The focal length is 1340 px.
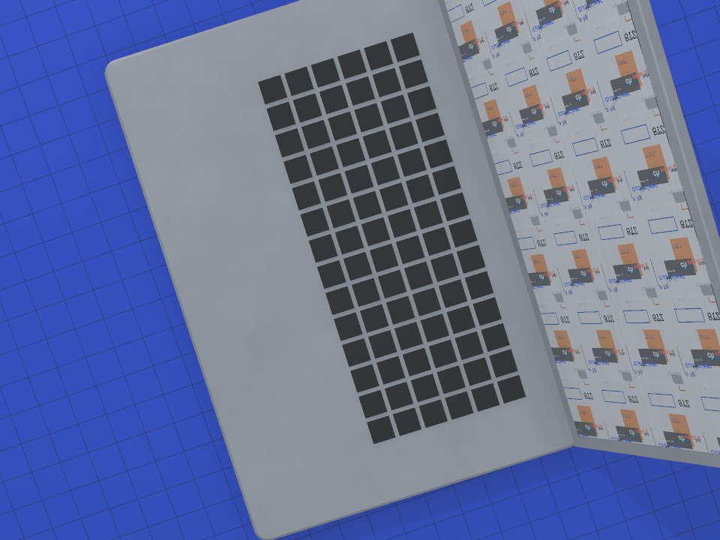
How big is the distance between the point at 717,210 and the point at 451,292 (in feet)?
0.64

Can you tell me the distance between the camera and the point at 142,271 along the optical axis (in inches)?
36.90

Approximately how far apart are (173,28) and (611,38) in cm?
32.5

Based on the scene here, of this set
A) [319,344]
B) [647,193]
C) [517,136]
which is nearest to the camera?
[647,193]

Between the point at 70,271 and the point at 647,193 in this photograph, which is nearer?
the point at 647,193

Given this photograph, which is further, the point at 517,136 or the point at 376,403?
the point at 376,403

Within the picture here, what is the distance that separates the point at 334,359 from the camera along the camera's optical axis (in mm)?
930

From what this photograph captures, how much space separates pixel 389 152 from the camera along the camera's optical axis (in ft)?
3.01

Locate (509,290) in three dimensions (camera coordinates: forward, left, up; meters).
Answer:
(0.925, -0.104, -0.014)

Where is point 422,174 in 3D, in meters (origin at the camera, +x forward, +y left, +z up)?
(0.919, -0.043, 0.066)

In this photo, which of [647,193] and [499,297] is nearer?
[647,193]

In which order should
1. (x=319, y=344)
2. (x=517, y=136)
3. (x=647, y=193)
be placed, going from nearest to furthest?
(x=647, y=193), (x=517, y=136), (x=319, y=344)

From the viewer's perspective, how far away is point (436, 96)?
91.5 centimetres

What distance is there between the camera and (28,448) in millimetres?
947

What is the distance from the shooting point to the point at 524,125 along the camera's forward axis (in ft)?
2.82

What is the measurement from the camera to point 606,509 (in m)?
0.95

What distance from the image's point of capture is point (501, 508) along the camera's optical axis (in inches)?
37.38

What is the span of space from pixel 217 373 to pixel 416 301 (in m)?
0.15

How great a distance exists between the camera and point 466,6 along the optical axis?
877 mm

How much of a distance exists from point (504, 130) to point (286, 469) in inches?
10.98

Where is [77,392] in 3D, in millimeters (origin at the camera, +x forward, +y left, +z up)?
(944, 199, -87)

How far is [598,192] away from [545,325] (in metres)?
0.14

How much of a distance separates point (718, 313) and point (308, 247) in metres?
0.30
